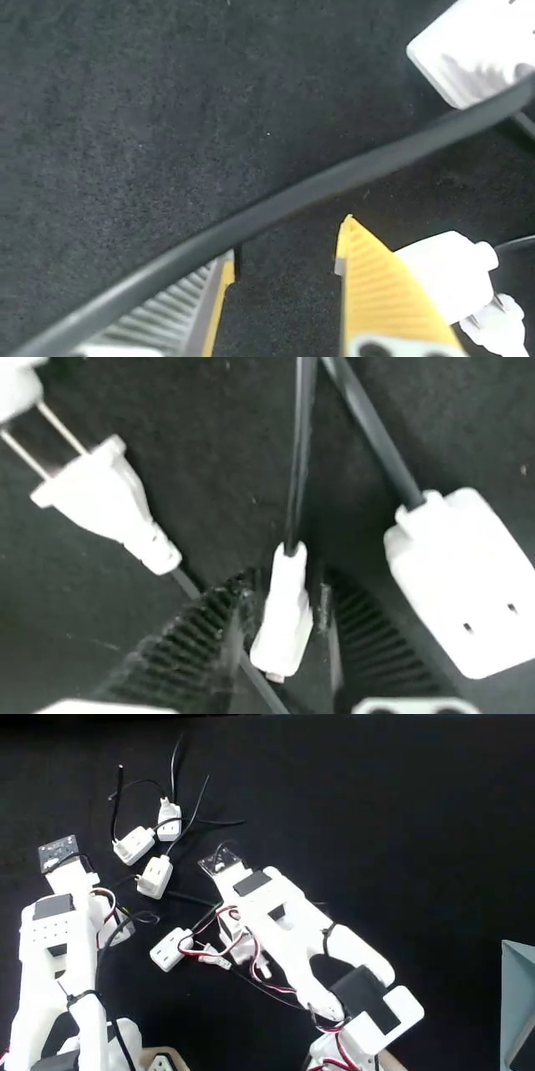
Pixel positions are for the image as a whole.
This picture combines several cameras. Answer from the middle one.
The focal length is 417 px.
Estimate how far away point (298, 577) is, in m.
0.113
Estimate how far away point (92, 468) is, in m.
0.102
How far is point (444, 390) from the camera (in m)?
0.096
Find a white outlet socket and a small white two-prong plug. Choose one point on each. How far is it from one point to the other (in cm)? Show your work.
White outlet socket: at (474, 582), depth ≈ 10.3 cm
Small white two-prong plug: at (283, 619), depth ≈ 11.5 cm
Gap in the image plane ≈ 4.9 cm
Depth gap = 11.5 - 10.3 = 1.2 cm
Straight-line distance = sqrt(gap in the image plane^2 + depth gap^2) = sqrt(4.9^2 + 1.2^2) = 5.0 cm
